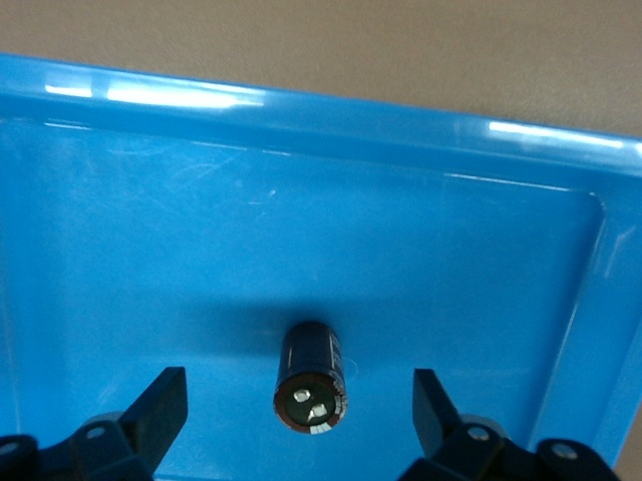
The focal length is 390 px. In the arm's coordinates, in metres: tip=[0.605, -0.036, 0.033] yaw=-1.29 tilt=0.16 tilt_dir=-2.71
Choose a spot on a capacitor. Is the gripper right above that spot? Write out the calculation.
Capacitor: at (312, 377)
Where the gripper would land: (299, 391)
Error right in the picture ≈ 0.005 m
Error up in the picture ≈ 0.011 m
Picture right, in the arm's axes = (cos(yaw), sin(yaw)) = (cos(-1.29), sin(-1.29)) = (0.277, -0.961)
Picture up, in the arm's axes = (-sin(yaw), cos(yaw)) = (0.961, 0.277)
Move = error right * picture right + error up * picture up = 0.005 * (0.277, -0.961) + 0.011 * (0.961, 0.277) = (0.012, -0.002) m
Target = tip + move = (0.605, -0.036) + (0.012, -0.002) = (0.617, -0.038) m
Length of the move = sqrt(0.012^2 + (-0.002)^2) = 0.012 m
Lined up (within 0.02 m)? 0.012 < 0.02, so yes
